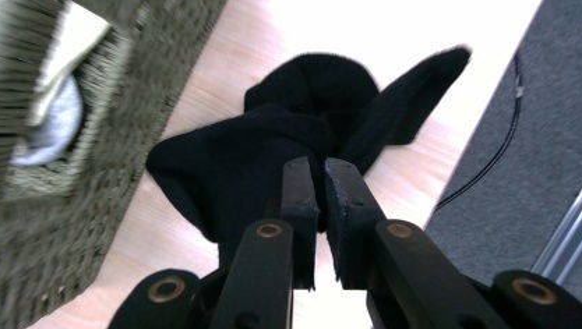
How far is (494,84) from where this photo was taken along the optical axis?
0.630 feet

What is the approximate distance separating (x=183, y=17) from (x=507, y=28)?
0.641ft

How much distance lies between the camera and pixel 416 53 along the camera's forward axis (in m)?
0.193

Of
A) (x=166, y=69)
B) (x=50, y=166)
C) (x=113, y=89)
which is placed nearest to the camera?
(x=113, y=89)

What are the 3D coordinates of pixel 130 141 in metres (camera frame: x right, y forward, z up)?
(-0.093, 0.174, 0.013)

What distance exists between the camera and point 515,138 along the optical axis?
829mm

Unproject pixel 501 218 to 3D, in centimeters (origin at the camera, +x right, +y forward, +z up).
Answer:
(59.7, 85.5, -15.2)

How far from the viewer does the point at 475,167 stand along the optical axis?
0.851 meters

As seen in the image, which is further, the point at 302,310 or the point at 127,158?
the point at 302,310

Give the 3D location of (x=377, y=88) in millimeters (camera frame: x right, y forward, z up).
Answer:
(54, 190, 48)

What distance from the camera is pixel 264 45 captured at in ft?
0.653

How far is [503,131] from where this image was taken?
83.0 centimetres

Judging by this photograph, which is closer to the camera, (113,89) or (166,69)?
(113,89)

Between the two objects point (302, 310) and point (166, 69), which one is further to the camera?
point (302, 310)

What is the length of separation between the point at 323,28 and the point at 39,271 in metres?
0.212

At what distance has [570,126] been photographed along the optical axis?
0.812 meters

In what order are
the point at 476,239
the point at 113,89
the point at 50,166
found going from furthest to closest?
the point at 476,239, the point at 50,166, the point at 113,89

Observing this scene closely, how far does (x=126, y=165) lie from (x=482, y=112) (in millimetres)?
226

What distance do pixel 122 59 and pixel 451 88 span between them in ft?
0.617

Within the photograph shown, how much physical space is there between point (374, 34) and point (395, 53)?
0.018 meters

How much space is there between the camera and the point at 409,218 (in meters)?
0.201

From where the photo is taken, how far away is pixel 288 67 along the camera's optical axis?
19.0 centimetres

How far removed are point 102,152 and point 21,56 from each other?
67 mm
